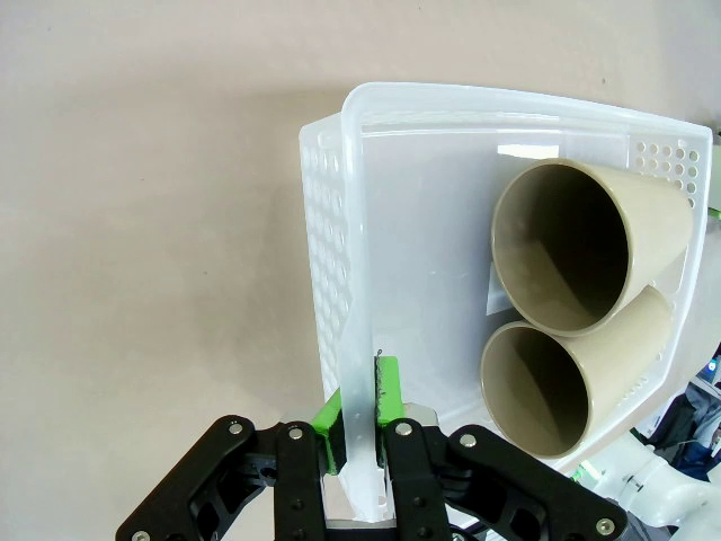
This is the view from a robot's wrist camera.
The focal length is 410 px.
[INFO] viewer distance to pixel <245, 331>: 20.4 centimetres
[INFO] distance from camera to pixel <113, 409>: 18.9 centimetres
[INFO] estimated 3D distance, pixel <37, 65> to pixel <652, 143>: 38.1 centimetres
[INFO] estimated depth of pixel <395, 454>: 9.7 centimetres
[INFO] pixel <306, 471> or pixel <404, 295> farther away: Pixel <404, 295>
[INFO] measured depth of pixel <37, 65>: 12.5 centimetres
